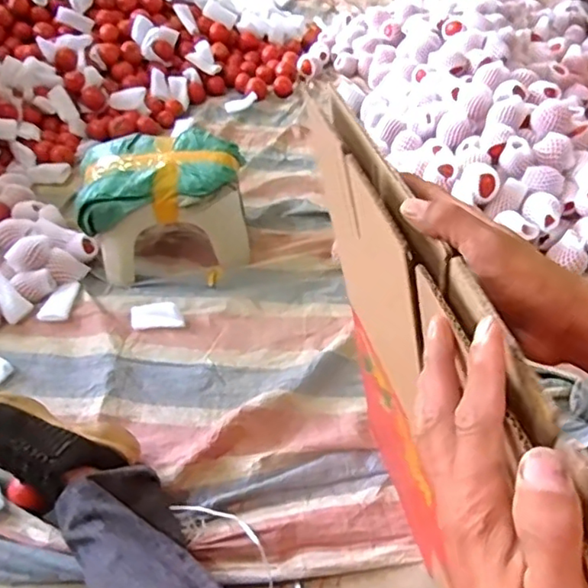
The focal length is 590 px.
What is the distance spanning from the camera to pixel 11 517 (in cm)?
83.5

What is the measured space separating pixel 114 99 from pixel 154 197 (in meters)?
0.725

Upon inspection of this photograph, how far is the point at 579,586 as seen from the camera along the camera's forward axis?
22.9 centimetres

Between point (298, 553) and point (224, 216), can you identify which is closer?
point (298, 553)

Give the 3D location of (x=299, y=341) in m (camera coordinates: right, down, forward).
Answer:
(0.011, 0.090, 1.112)

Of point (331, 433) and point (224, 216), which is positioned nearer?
point (331, 433)

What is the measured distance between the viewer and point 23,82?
1596 millimetres

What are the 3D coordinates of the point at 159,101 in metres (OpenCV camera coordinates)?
(-0.402, -0.575, 1.755)

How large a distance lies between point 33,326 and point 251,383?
44.0 cm

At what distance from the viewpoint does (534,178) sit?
4.103ft

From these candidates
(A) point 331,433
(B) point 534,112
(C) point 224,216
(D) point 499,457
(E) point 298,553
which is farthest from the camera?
(B) point 534,112

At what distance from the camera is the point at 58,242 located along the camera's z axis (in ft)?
4.021

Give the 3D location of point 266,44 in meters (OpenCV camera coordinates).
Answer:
(-0.093, -0.856, 2.020)

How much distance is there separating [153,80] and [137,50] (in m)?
0.120

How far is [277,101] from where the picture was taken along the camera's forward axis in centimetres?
183.1

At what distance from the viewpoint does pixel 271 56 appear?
198.7 centimetres

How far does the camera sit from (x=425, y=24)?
184.1cm

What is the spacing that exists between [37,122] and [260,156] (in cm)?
62.2

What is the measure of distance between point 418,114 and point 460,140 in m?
0.179

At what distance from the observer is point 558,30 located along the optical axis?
2112 mm

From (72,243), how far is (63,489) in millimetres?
594

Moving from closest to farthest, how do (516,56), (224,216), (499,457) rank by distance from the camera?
1. (499,457)
2. (224,216)
3. (516,56)

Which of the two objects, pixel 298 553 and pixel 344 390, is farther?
pixel 344 390
